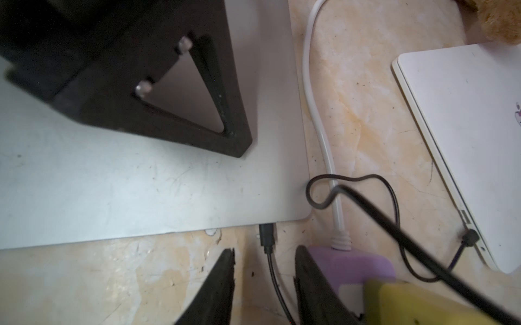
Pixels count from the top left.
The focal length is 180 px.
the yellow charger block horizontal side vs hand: Right.
